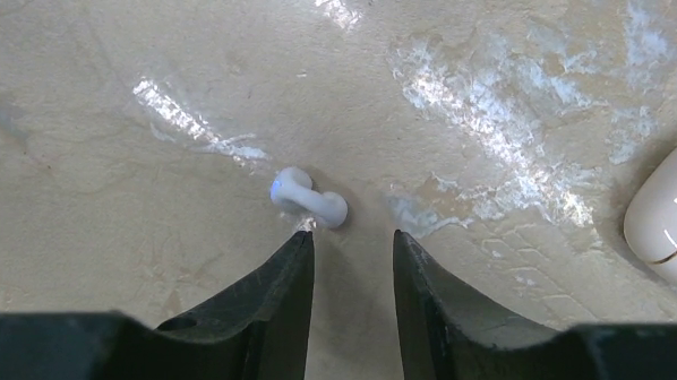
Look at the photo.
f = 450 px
hand lateral shift for the tiny white earbud (cm; count right as positive): -2.2
TCP advance needed to reach the tiny white earbud (cm): 2.0
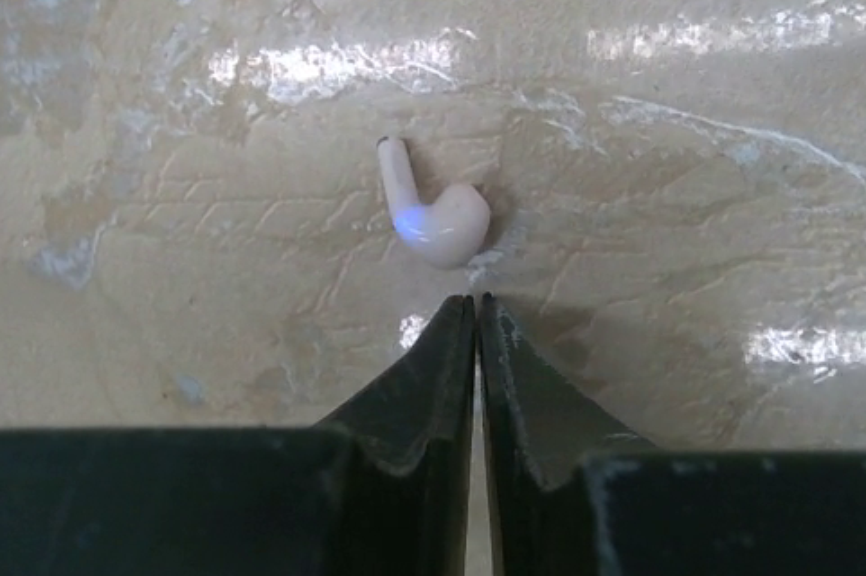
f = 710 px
hand lateral shift for the earbud (cm; count right as positive): -0.6
TCP advance needed to reach the earbud (cm): 1.1
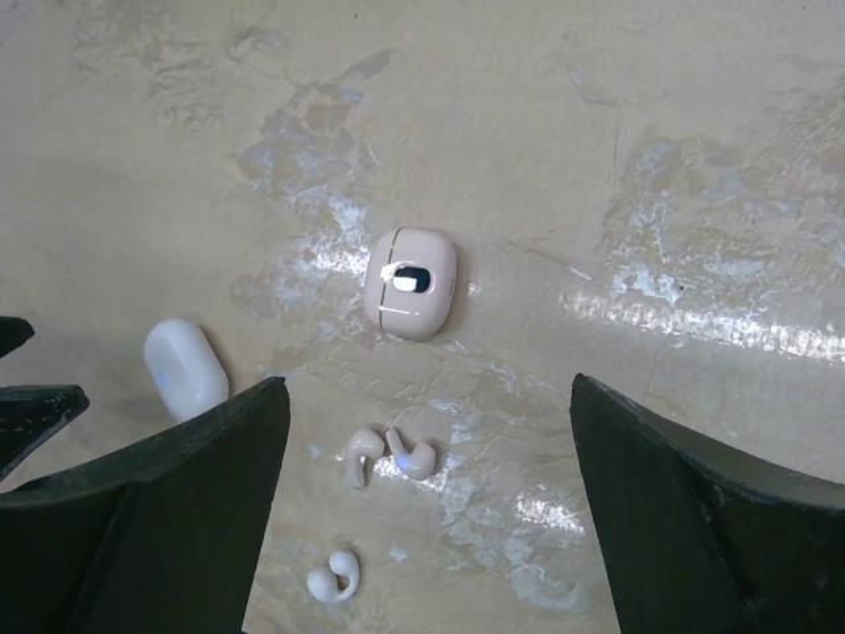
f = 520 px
hand lateral shift for the C-shaped white earbud located at column 324, row 588 (cm; use signs: + is right): -5.3
TCP advance needed to reach the white stemmed earbud located at column 417, row 462 (cm): 2.7
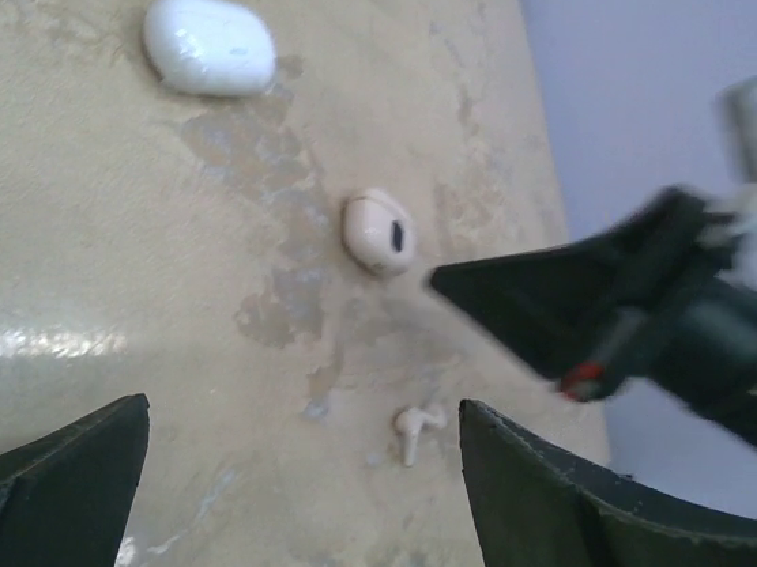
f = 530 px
hand lateral shift for the white charging case located at column 210, row 46 (cm; count right as positive): -3.9
TCP advance needed to reach the white charging case located at column 210, row 46 (cm): 14.5
